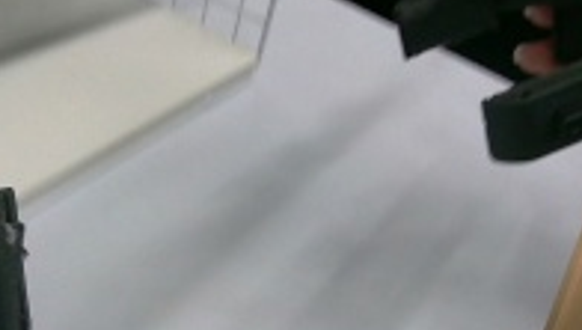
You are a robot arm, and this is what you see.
Which is at less depth: the surface at [479, 167] or the surface at [328, 266]?
Answer:
surface at [328, 266]
Depth to the surface at [90, 167], please. Report lengths in cm. A rough figure will do. Digits only.
Answer:
31
Determine whether the surface at [185, 307] is positioned farther from the camera than the surface at [503, 123]. Yes or no?
Answer:
Yes.
Order the surface at [559, 263] and the surface at [206, 245] by distance to the camera: which is closest?
Answer:
surface at [206, 245]
